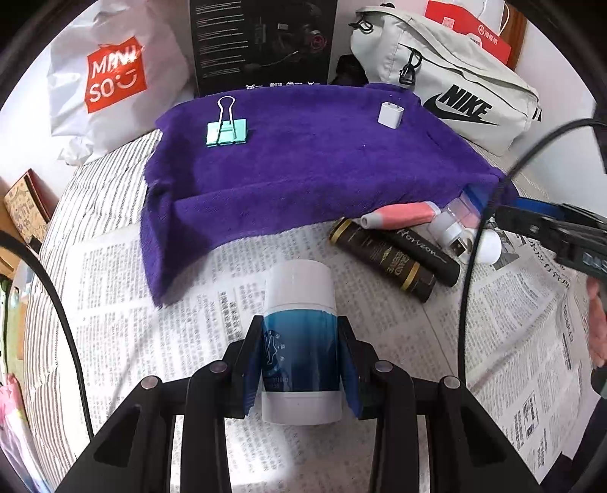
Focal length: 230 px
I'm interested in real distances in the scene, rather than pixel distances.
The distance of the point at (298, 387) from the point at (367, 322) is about 0.065 meters.
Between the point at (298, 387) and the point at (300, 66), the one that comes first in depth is the point at (298, 387).
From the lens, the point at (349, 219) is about 0.157 meters away.
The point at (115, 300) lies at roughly 0.123 meters from the camera.
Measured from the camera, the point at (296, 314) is 0.093 meters away.
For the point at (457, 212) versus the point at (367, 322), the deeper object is the point at (457, 212).
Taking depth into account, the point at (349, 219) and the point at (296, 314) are 0.089 meters apart.
